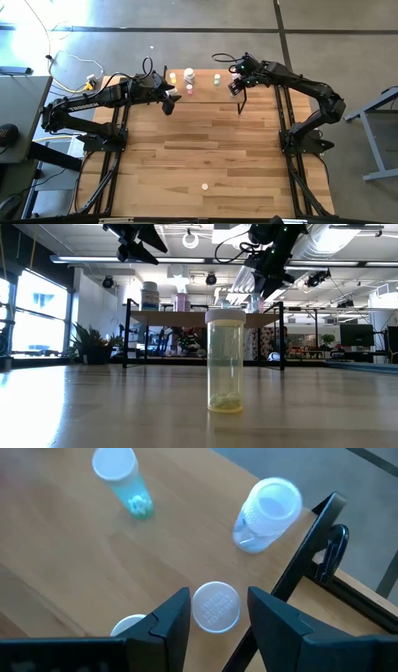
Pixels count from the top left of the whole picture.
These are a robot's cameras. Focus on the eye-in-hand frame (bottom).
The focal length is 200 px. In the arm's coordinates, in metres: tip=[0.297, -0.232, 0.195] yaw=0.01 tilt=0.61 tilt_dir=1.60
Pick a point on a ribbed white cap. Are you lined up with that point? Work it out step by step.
Ribbed white cap: pixel (267, 510)
Where the gripper would land if lowered vertically: (222, 594)
Offset right in the picture ≈ 0.026 m
Offset up in the picture ≈ 0.048 m
Picture right, in the arm's axes = (cos(yaw), sin(yaw)) = (cos(0.01), sin(0.01)) = (1.000, 0.010)
Picture up, in the arm's axes = (-sin(yaw), cos(yaw)) = (-0.010, 1.000)
Move = offset right × picture right + offset up × picture up = 0.026 × (1.000, 0.010) + 0.048 × (-0.010, 1.000) = (0.026, 0.048) m
Target = tip + move = (0.297, -0.232) + (0.026, 0.048) = (0.323, -0.184) m
Distance to move = √(0.026² + 0.048²) = 0.055 m
Lined up (within 0.02 m)? 0.055 ≥ 0.02, so no
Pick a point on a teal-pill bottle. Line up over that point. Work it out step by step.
Teal-pill bottle: pixel (123, 479)
Where the gripper would land if lowered vertically: (222, 594)
Offset right in the picture ≈ -0.059 m
Offset up in the picture ≈ 0.070 m
Picture right, in the arm's axes = (cos(yaw), sin(yaw)) = (cos(0.01), sin(0.01)) = (1.000, 0.010)
Picture up, in the arm's axes = (-sin(yaw), cos(yaw)) = (-0.010, 1.000)
Move = offset right × picture right + offset up × picture up = -0.059 × (1.000, 0.010) + 0.070 × (-0.010, 1.000) = (-0.060, 0.069) m
Target = tip + move = (0.297, -0.232) + (-0.060, 0.069) = (0.237, -0.163) m
Distance to move = √((-0.060)² + 0.069²) = 0.091 m
Already lined up (within 0.02 m)? 0.091 ≥ 0.02, so no
